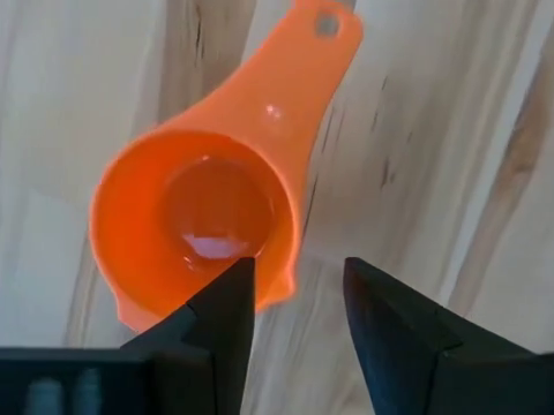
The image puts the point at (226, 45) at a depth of 177 millimeters.
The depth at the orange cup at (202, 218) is 171 millimeters.
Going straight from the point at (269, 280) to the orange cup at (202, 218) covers 47 millimeters.
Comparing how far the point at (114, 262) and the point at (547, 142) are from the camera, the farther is the point at (547, 142).
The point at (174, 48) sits 177 millimeters from the camera.
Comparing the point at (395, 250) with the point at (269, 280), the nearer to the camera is the point at (269, 280).
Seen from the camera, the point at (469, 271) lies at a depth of 188 millimeters.
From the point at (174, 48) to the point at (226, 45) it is 25 millimeters.
